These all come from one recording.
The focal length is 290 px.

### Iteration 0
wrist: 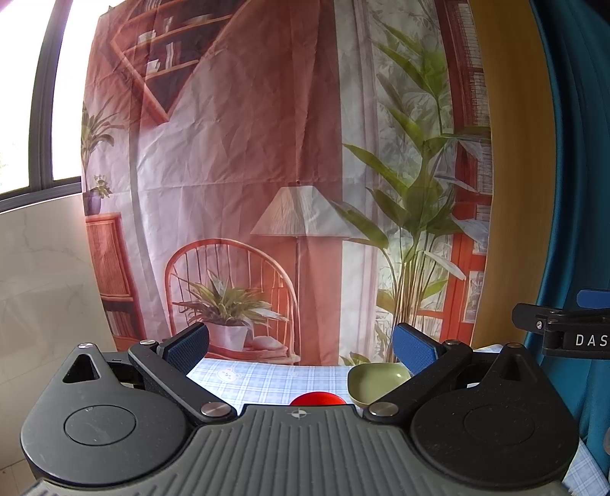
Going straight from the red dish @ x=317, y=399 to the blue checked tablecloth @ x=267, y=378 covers 6.6 in.
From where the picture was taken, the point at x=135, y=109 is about 26.3 in away.

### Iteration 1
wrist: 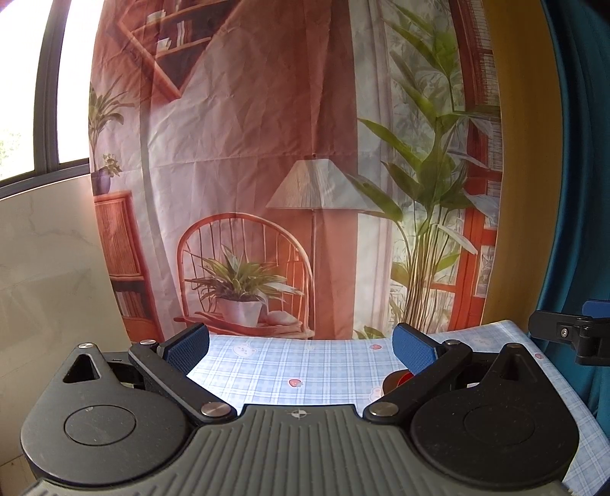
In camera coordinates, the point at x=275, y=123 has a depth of 23.3 in.
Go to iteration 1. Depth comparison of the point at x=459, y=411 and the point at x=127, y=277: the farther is the point at x=127, y=277.
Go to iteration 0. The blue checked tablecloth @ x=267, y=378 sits 25.2 in from the camera.
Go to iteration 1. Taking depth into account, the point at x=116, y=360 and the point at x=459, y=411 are 4.3 in apart.
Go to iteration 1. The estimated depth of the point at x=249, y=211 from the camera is 26.5 in.
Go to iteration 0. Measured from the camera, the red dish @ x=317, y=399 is 20.3 in away.
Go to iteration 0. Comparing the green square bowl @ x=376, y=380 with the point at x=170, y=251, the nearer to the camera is the green square bowl @ x=376, y=380.
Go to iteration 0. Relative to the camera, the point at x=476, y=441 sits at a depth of 1.7 in.
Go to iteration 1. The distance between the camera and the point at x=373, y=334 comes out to 29.2 in.
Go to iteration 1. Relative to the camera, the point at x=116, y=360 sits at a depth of 3.3 in.
